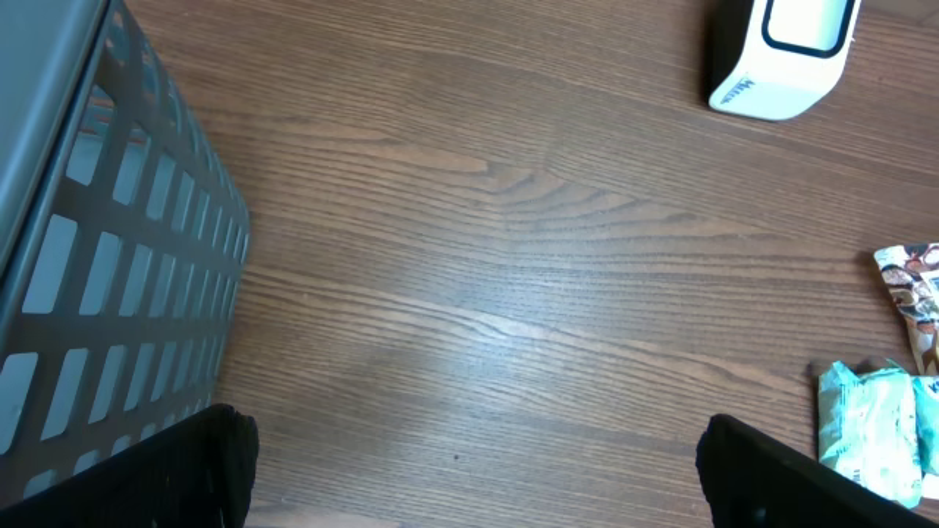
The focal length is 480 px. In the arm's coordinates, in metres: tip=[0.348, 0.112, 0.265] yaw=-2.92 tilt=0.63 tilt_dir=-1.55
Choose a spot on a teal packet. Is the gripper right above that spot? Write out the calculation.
Teal packet: at (869, 446)
Going straight down, the gripper lands at: (415, 367)
Offset right in the image ≈ 0.362 m
Offset up in the image ≈ -0.060 m
Image right, in the arm's axes = (cos(yaw), sin(yaw)) = (cos(-2.92), sin(-2.92)) = (-0.976, -0.220)
Image up, in the arm's axes = (-sin(yaw), cos(yaw)) = (0.220, -0.976)
Move = offset right × image right + offset up × image up = 0.362 × (-0.976, -0.220) + (-0.060) × (0.220, -0.976) = (-0.367, -0.021) m
New position = tip + move = (0.348, 0.112) + (-0.367, -0.021) = (-0.019, 0.091) m
Distance to move = √((-0.367)² + (-0.021)²) = 0.368 m
Lined up (within 0.02 m)? 0.368 ≥ 0.02, so no
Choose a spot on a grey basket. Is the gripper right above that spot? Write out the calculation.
Grey basket: at (125, 235)
Going straight down, the gripper lands at: (415, 367)
Offset right in the image ≈ -0.104 m
Offset up in the image ≈ 0.052 m
Image right, in the arm's axes = (cos(yaw), sin(yaw)) = (cos(-2.92), sin(-2.92)) = (-0.976, -0.220)
Image up, in the arm's axes = (-sin(yaw), cos(yaw)) = (0.220, -0.976)
Move = offset right × image right + offset up × image up = -0.104 × (-0.976, -0.220) + 0.052 × (0.220, -0.976) = (0.113, -0.028) m
New position = tip + move = (0.348, 0.112) + (0.113, -0.028) = (0.461, 0.084) m
Distance to move = √(0.113² + (-0.028)²) = 0.116 m
Lined up (within 0.02 m)? 0.116 ≥ 0.02, so no
